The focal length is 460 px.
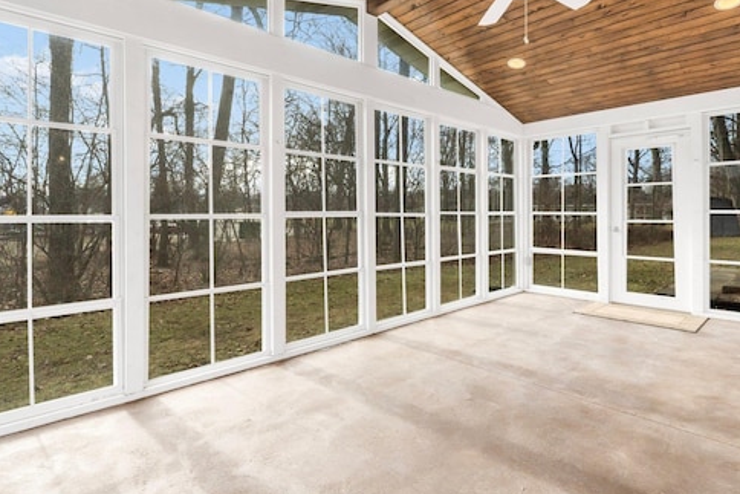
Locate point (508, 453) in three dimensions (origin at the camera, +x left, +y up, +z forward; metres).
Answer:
(-0.71, -1.05, 2.40)

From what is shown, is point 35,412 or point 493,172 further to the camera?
point 493,172

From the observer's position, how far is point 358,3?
4293 millimetres

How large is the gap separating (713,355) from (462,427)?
2576mm

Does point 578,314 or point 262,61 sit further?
point 578,314

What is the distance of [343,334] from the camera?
443cm

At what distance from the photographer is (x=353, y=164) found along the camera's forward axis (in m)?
4.41

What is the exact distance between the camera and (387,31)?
4.66m

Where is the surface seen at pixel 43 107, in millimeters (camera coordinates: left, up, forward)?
(1957, 842, 2807)

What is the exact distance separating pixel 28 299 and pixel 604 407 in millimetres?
3533

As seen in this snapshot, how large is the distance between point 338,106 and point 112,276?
93.4 inches

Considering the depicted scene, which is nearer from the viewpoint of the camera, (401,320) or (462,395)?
(462,395)

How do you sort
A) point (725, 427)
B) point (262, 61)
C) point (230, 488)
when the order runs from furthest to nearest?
point (262, 61), point (725, 427), point (230, 488)

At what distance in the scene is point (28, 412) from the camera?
283 cm

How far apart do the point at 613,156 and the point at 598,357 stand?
309 cm

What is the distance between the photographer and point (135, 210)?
3.09 meters

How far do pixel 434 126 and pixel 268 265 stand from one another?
258cm

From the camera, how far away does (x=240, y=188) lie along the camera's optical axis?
3647mm

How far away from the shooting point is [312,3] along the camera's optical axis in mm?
4022

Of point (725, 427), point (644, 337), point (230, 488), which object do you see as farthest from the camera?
point (644, 337)

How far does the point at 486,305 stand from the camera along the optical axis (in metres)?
5.84

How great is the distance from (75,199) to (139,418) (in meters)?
1.40

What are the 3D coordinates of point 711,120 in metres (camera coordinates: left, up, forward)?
(-3.79, 1.41, 4.87)
